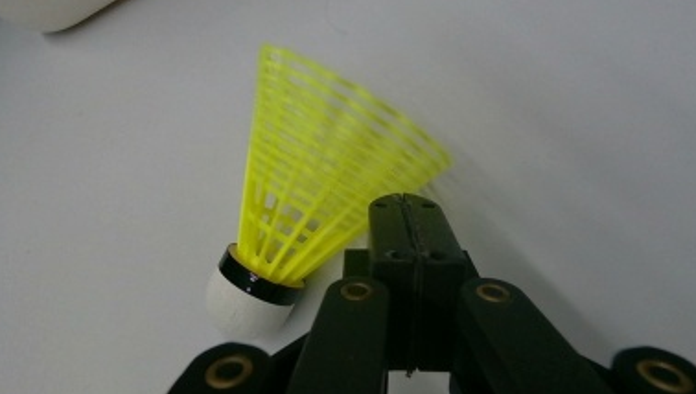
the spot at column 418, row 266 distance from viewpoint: 7.4 cm
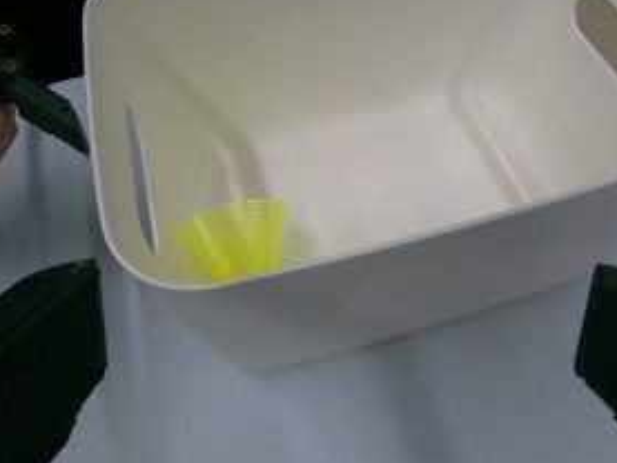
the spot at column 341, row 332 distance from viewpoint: 23.3 cm
